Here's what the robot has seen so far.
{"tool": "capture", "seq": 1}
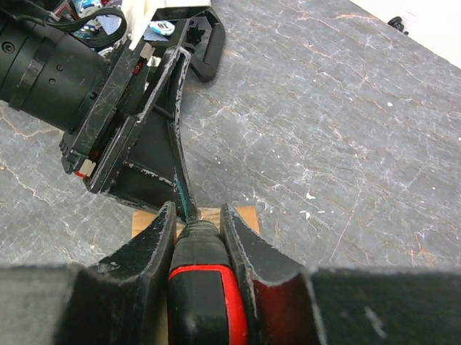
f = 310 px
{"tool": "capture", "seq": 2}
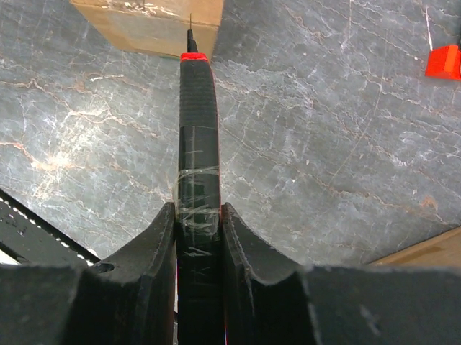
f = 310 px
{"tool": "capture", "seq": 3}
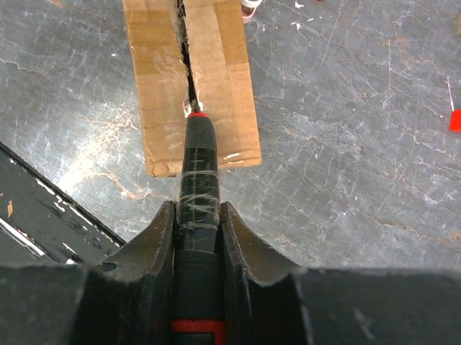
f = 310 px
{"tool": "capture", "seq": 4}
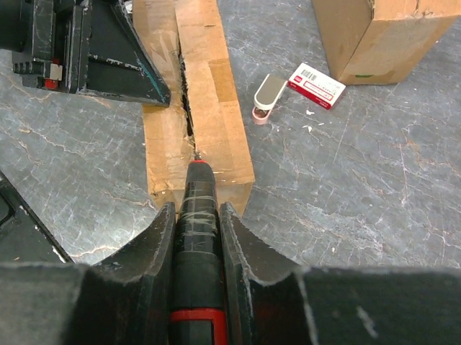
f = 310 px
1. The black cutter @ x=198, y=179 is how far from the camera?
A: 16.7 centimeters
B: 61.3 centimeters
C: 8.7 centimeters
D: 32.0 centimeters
A
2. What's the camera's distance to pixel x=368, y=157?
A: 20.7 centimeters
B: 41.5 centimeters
B
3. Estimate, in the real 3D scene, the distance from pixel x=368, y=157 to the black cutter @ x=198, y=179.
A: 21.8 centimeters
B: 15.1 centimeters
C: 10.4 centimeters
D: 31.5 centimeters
D
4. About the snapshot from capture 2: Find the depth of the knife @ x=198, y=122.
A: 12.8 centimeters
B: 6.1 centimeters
A
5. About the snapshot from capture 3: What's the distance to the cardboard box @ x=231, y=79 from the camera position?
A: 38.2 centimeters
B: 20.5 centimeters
B
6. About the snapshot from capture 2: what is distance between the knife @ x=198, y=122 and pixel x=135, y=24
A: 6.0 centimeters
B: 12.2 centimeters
B
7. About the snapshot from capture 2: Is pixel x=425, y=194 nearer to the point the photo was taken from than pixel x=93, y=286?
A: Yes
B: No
B
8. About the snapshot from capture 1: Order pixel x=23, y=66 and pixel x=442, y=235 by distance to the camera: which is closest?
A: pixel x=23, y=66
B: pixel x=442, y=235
A
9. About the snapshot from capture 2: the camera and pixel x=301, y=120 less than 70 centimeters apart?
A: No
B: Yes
B
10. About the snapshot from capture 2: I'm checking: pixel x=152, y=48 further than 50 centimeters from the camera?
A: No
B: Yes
A
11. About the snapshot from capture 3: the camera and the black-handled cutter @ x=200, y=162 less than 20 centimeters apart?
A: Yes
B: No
A
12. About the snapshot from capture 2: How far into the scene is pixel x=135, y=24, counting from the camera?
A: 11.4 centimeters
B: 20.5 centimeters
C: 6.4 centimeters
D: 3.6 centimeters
B
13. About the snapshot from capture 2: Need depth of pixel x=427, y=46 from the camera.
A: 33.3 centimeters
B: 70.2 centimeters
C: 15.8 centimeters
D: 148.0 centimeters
A
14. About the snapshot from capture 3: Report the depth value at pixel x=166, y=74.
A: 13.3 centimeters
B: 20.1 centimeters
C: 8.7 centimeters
B
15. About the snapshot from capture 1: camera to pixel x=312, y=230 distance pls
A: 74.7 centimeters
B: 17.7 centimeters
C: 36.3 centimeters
C
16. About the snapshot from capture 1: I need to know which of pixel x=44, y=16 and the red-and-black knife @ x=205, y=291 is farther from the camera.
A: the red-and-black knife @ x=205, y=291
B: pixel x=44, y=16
B
